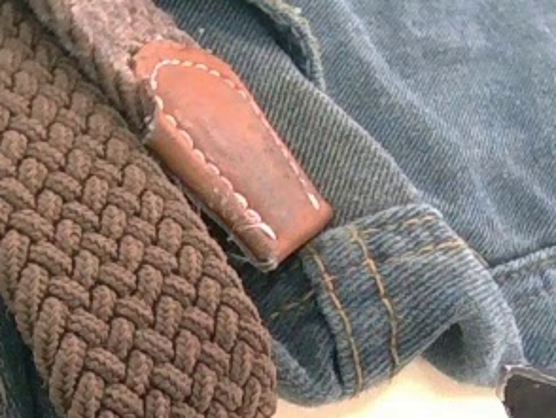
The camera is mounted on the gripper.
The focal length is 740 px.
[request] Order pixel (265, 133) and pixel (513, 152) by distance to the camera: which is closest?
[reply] pixel (265, 133)
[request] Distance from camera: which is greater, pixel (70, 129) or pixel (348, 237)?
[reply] pixel (348, 237)
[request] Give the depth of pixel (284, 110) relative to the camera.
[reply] 5.6 in
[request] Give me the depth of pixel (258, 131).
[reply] 4.8 in
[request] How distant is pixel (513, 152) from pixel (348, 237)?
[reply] 3.4 in
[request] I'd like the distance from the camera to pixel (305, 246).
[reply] 4.9 in
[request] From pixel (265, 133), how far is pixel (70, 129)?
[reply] 1.3 in
